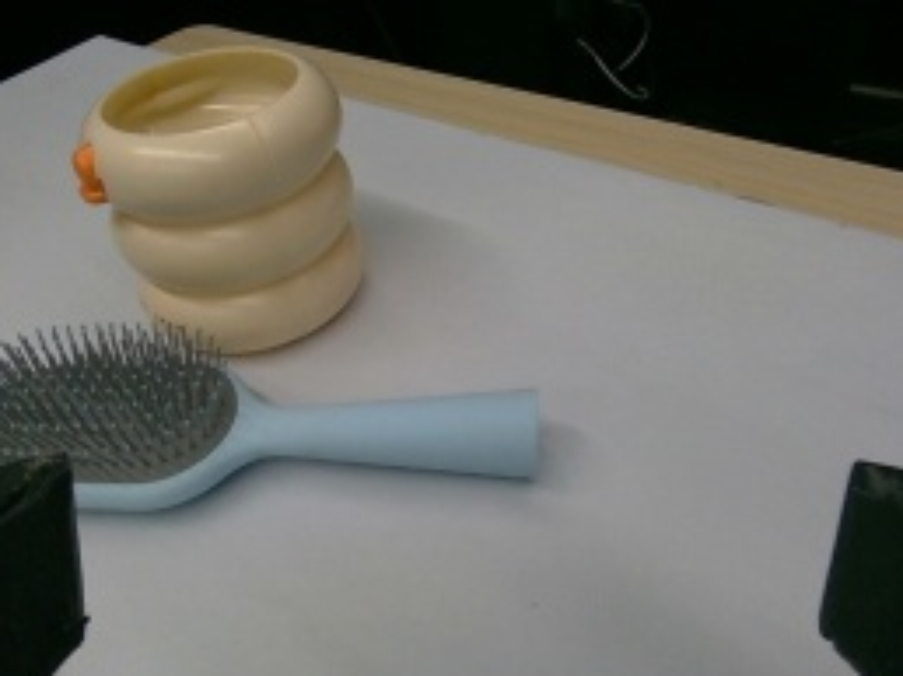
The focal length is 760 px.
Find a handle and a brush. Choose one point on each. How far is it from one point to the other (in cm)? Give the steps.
Handle: at (460, 432), depth ≈ 25.6 cm
Brush: at (120, 394), depth ≈ 28.6 cm
Difference in the image plane ≈ 12.5 cm
Depth difference = 28.6 − 25.6 = 3.0 cm
Distance = √(difference in the image plane² + depth difference²) = √(12.5² + 3.0²) = 12.9 cm
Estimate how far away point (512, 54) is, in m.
1.361
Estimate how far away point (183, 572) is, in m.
0.261
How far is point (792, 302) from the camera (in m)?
0.314
